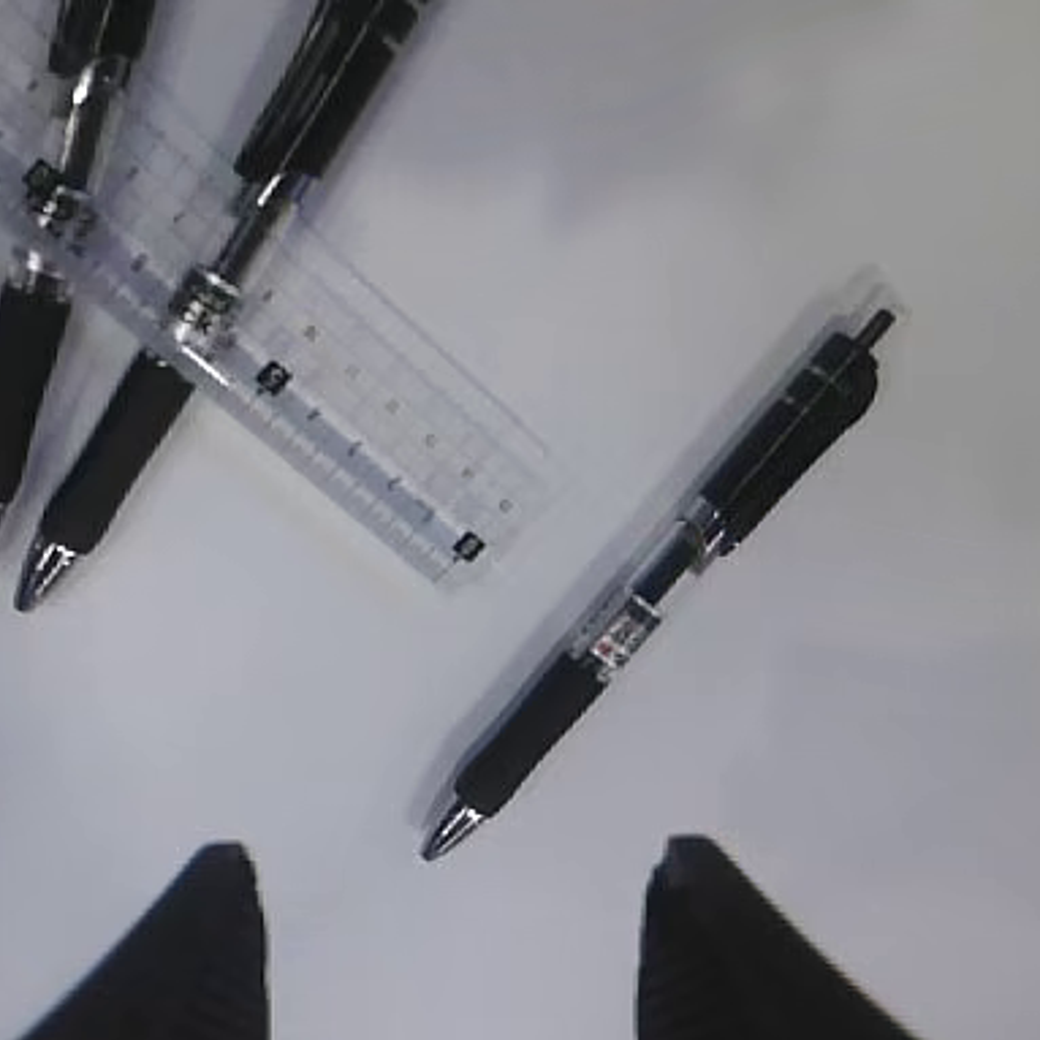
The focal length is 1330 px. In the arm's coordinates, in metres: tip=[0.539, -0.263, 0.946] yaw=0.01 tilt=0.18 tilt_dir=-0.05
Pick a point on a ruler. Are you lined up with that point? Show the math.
Ruler: pixel (381, 457)
Where the gripper would land: (292, 413)
Offset right in the image ~ 0.017 m
Offset up in the image ~ -0.010 m
Image right, in the arm's axes = (cos(yaw), sin(yaw)) = (cos(0.01), sin(0.01)) = (1.000, 0.010)
Image up, in the arm's axes = (-sin(yaw), cos(yaw)) = (-0.010, 1.000)
Move = offset right * image right + offset up * image up = 0.017 * (1.000, 0.010) + (-0.010) * (-0.010, 1.000) = (0.017, -0.010) m
Target = tip + move = (0.539, -0.263) + (0.017, -0.010) = (0.556, -0.273) m
Length of the move = sqrt(0.017**2 + (-0.010)**2) = 0.01972 m
Lined up (within 0.02 m)? 0.01972 < 0.02, so yes
